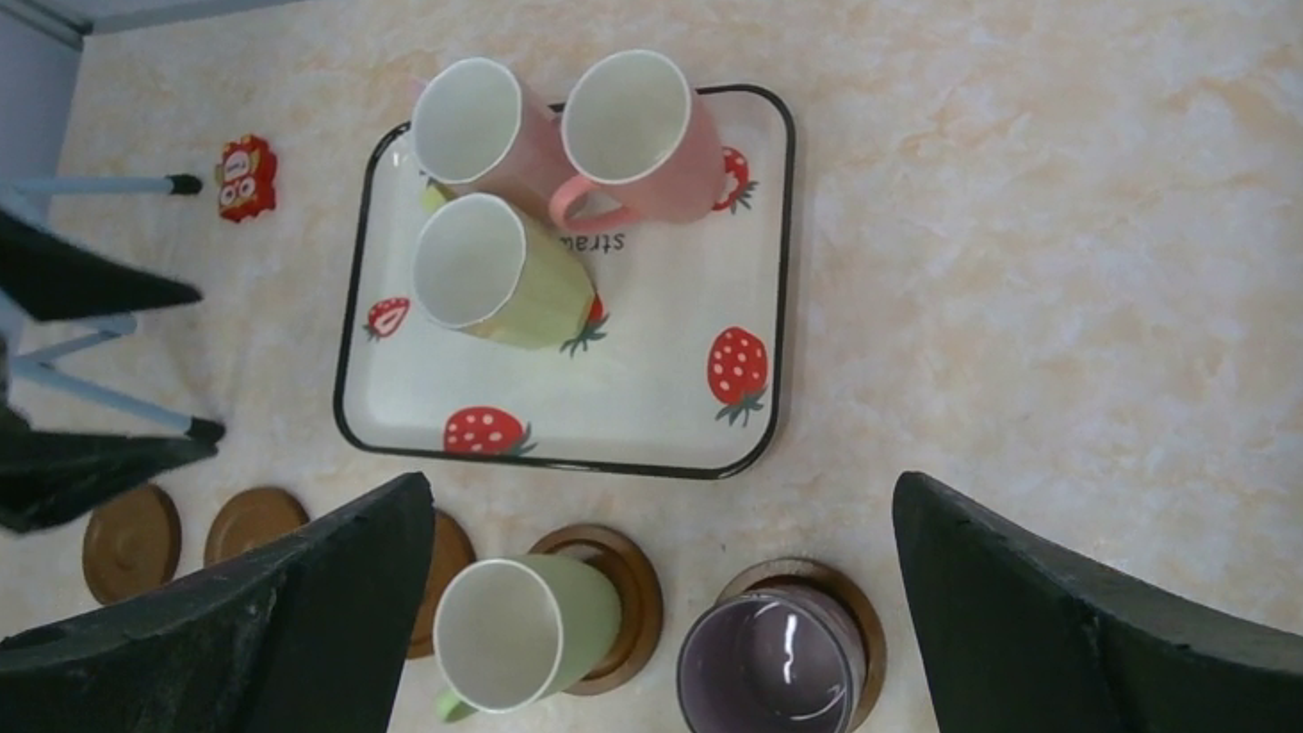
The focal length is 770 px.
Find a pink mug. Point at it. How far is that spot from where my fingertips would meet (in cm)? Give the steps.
Where the fingertips would meet: pixel (662, 488), depth ≈ 14.9 cm
Pink mug: pixel (637, 122), depth ≈ 47.4 cm
Forward = object depth - fingertip depth = 47.4 - 14.9 = 32.5 cm
Right of the fingertips ≈ -2.4 cm
Down from the fingertips ≈ -18.0 cm
Straight-line distance = √(forward² + right² + down²) = √(32.5² + (-2.4)² + (-18.0)²) = 37.2 cm
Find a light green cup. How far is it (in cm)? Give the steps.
Position in the image: (528, 612)
Edges: (433, 640), (617, 630)
Span in pixels = √((617 - 433)² + (640 - 630)²) = 184 px
Physical span ≈ 10.7 cm
Distance = focal length × physical span / span in pixels = 770 × 10.7 / 184 = 44.8 cm
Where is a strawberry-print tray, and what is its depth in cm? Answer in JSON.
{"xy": [647, 402], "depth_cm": 52.5}
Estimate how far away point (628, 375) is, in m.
0.53
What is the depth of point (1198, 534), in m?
0.41
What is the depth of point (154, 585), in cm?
65.1
